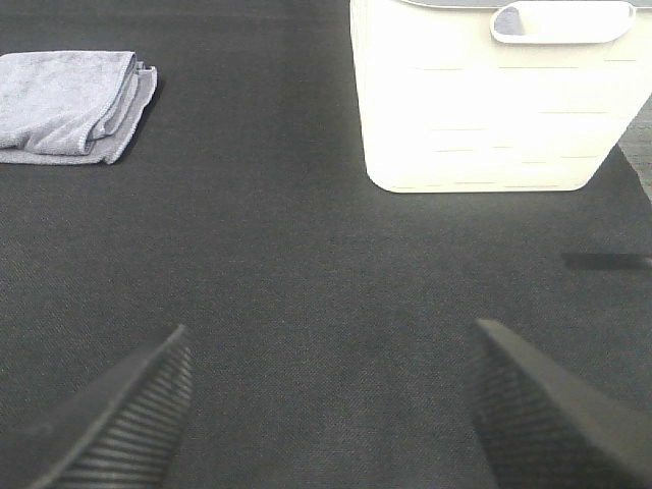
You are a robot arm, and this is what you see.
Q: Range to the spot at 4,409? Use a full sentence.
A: The estimated depth of the spot at 4,409 from the camera is 34.9 cm.
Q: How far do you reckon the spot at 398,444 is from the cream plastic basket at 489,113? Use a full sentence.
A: The cream plastic basket at 489,113 lies at a distance from the spot at 398,444 of about 25.2 cm.
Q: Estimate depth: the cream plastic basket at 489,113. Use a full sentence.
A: As far as I can tell, the cream plastic basket at 489,113 is 39.8 cm from the camera.
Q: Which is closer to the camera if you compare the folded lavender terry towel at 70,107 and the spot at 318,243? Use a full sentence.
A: Of the two, the folded lavender terry towel at 70,107 and the spot at 318,243, the one nearest the camera is the spot at 318,243.
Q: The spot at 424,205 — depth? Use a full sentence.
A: The spot at 424,205 has a depth from the camera of 47.8 cm.
